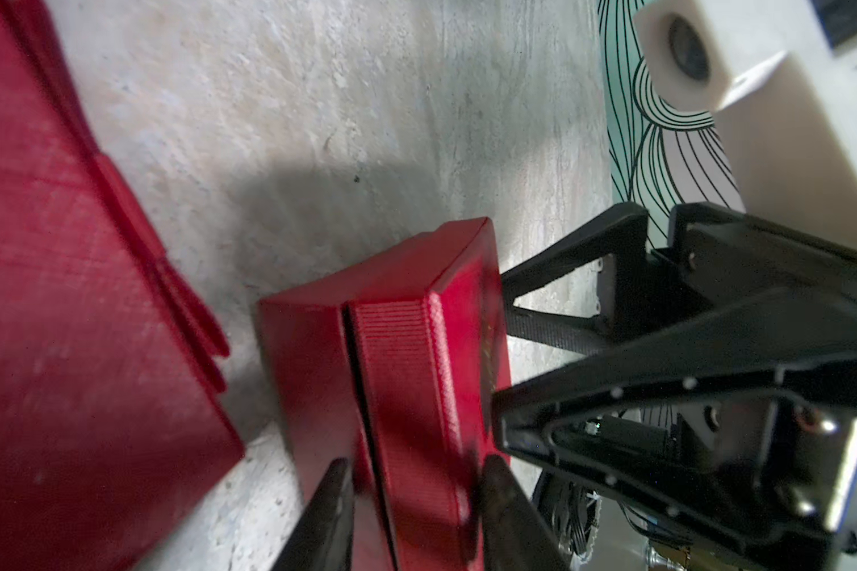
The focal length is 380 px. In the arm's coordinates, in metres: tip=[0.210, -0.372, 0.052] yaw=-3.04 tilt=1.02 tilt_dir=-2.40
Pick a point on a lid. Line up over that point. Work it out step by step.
Lid: at (410, 376)
Going straight down, the gripper lands at: (416, 467)
Gap right in the picture ≈ -0.016 m
Gap up in the picture ≈ 0.025 m
Picture right, in the arm's axes = (cos(yaw), sin(yaw)) = (cos(-3.04), sin(-3.04)) = (-0.995, -0.101)
Picture up, in the arm's axes = (-sin(yaw), cos(yaw)) = (0.101, -0.995)
Move = gap right · picture right + gap up · picture up = -0.016 · (-0.995, -0.101) + 0.025 · (0.101, -0.995) = (0.018, -0.023) m
Goal = tip + move = (0.210, -0.372) + (0.018, -0.023) = (0.228, -0.395) m
Length of the move = √(0.018² + (-0.023)²) = 0.029 m
Lined up already (within 0.02 m)? 0.029 ≥ 0.02, so no
